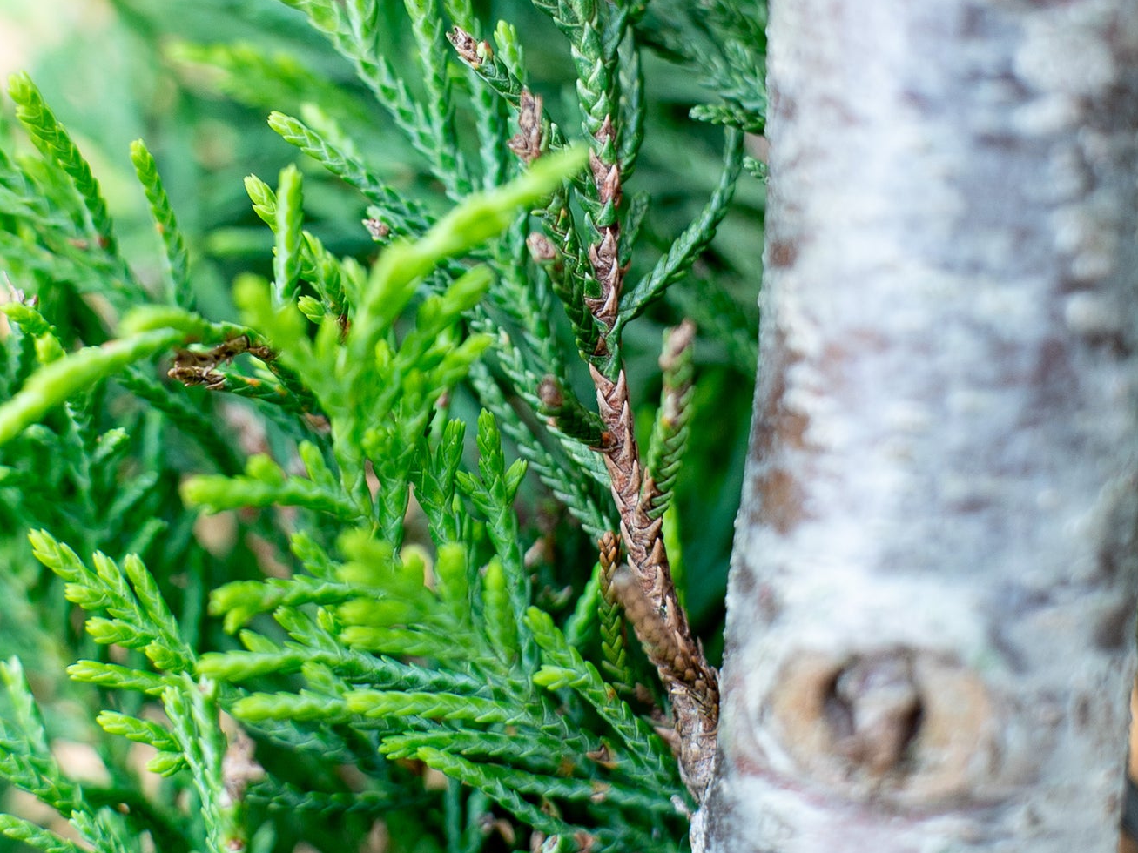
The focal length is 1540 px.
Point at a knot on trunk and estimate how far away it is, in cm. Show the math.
Pixel: (883, 727)
Opposite edges: (757, 708), (1003, 745)
Span in the image = sqrt((1003 - 757)^2 + (745 - 708)^2) = 249 px
Physical span ≈ 1.7 cm
Distance from the camera = focal length * physical span / span in the image = 1540 * 1.7 / 249 = 10.5 cm
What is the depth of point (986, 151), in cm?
10.1
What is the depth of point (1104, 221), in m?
0.10
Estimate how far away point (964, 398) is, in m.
0.10
